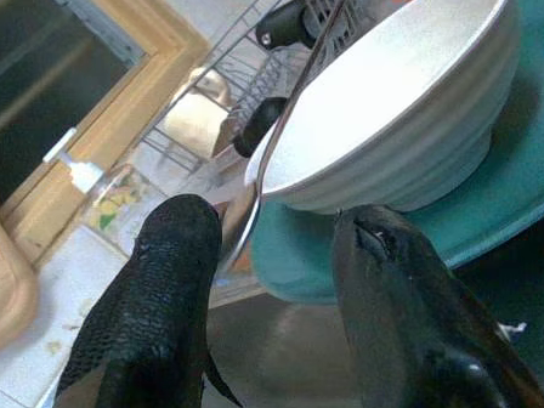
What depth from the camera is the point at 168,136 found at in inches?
24.15

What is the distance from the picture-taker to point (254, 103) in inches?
24.65

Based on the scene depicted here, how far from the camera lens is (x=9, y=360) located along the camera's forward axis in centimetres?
48.8

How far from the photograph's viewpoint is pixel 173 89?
73.8 cm

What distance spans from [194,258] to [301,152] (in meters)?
0.248

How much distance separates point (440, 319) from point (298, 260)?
0.208 m

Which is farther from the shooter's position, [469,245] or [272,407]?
[272,407]

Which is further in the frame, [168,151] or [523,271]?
[168,151]

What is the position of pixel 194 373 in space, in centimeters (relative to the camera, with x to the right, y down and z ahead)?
(-1.1, 2.3, 6.8)

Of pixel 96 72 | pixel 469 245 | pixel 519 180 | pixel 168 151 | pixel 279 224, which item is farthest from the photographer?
pixel 96 72

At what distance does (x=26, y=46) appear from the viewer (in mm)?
686

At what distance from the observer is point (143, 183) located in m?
0.486

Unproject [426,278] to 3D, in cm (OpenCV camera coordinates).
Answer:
(2.2, 1.0, 7.2)

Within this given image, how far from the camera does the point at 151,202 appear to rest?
484 mm

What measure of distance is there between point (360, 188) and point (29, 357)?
0.438 metres

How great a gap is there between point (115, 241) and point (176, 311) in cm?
43.4

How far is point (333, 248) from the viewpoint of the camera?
0.332 feet
